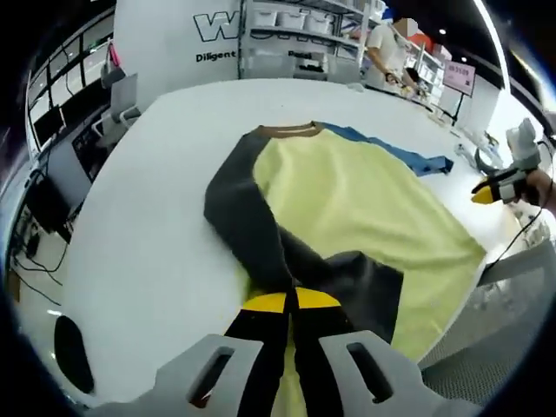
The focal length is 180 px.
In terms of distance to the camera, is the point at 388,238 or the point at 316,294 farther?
the point at 388,238

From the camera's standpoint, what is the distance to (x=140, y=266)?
145 millimetres

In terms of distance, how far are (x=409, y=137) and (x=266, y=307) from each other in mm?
603

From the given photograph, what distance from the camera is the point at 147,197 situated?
0.21m

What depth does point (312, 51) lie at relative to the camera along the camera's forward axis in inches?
80.15

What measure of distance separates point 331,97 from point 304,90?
12.5cm

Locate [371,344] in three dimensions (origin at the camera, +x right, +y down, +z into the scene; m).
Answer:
(0.034, 0.052, 0.050)

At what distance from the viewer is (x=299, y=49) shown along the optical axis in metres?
1.97

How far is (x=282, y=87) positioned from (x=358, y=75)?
2.03m

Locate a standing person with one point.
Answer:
[387,52]

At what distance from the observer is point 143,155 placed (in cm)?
28.0

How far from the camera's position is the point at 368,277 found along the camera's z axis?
0.470ft

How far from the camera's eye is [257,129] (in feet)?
1.07

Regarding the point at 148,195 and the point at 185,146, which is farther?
the point at 185,146

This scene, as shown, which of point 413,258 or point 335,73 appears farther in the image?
point 335,73

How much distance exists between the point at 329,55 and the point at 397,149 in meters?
2.51

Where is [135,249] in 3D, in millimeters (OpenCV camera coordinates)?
(-167, 47, 156)

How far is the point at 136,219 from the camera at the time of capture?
18.3 centimetres
